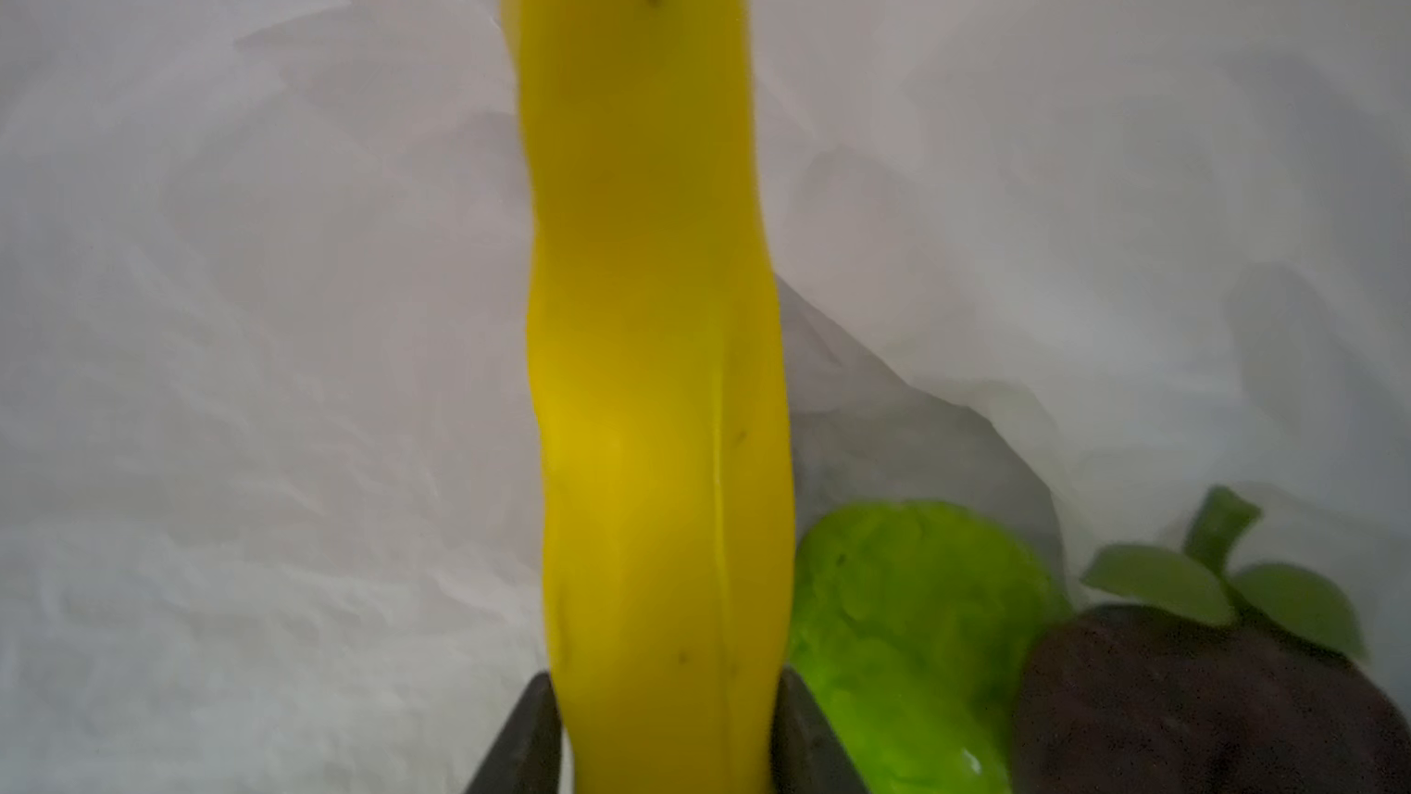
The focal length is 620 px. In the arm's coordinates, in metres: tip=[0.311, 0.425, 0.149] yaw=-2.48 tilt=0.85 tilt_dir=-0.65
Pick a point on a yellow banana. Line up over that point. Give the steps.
Yellow banana: pixel (656, 356)
Going straight down, the gripper lands at: (658, 703)
Gap right in the picture ~ 0.012 m
Gap up in the picture ~ 0.038 m
Picture right, in the arm's axes = (cos(yaw), sin(yaw)) = (cos(-2.48), sin(-2.48)) = (-0.789, -0.614)
Picture up, in the arm's axes = (-sin(yaw), cos(yaw)) = (0.614, -0.789)
Move = gap right * picture right + gap up * picture up = 0.012 * (-0.789, -0.614) + 0.038 * (0.614, -0.789) = (0.014, -0.037) m
Target = tip + move = (0.311, 0.425) + (0.014, -0.037) = (0.325, 0.388) m
Length of the move = sqrt(0.014**2 + (-0.037)**2) = 0.040 m
Lined up before the move (within 0.02 m)? 0.040 >= 0.02, so no
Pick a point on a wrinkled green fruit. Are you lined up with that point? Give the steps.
Wrinkled green fruit: pixel (929, 602)
Going straight down, the gripper lands at: (658, 703)
Gap right in the picture ~ 0.047 m
Gap up in the picture ~ 0.012 m
Picture right, in the arm's axes = (cos(yaw), sin(yaw)) = (cos(-2.48), sin(-2.48)) = (-0.789, -0.614)
Picture up, in the arm's axes = (-sin(yaw), cos(yaw)) = (0.614, -0.789)
Move = gap right * picture right + gap up * picture up = 0.047 * (-0.789, -0.614) + 0.012 * (0.614, -0.789) = (-0.030, -0.038) m
Target = tip + move = (0.311, 0.425) + (-0.030, -0.038) = (0.281, 0.387) m
Length of the move = sqrt((-0.030)**2 + (-0.038)**2) = 0.048 m
Lined up (within 0.02 m)? 0.048 >= 0.02, so no
